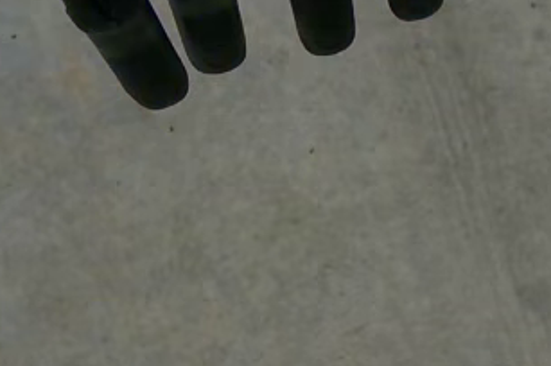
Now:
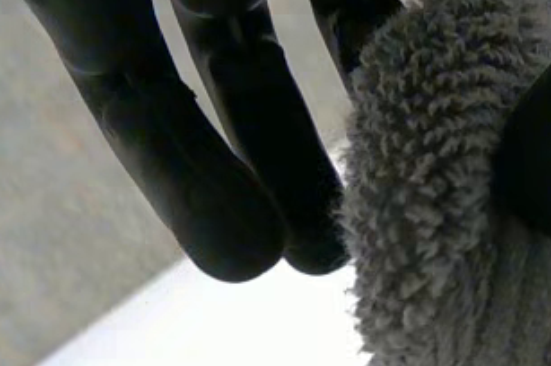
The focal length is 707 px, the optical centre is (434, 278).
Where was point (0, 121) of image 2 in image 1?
[151, 365]
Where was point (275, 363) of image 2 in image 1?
out of view
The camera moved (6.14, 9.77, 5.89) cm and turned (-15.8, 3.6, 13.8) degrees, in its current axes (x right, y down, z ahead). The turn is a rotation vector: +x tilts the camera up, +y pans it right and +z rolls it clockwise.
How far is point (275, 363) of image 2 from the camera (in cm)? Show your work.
Same point in image 1: out of view, so can't triangulate
Depth by eye ≈ 42.6 cm
